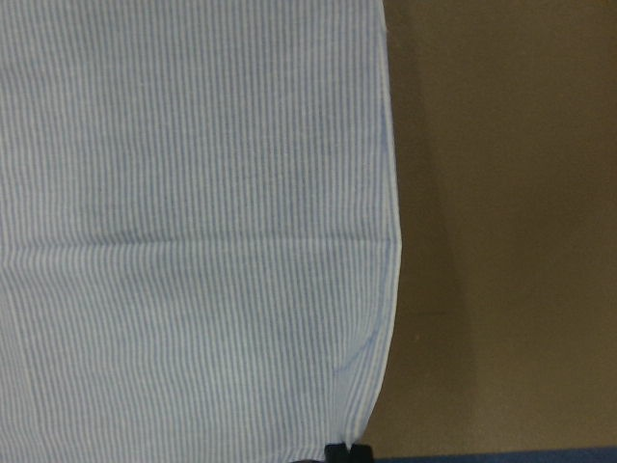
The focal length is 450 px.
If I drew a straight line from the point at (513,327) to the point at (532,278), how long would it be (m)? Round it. approx. 0.02 meters
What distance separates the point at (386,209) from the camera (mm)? approx. 168 millimeters
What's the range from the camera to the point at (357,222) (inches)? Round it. approx. 7 inches
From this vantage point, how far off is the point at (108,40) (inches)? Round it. approx. 7 inches
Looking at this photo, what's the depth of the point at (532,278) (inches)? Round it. approx. 7 inches
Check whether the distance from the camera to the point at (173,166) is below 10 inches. yep
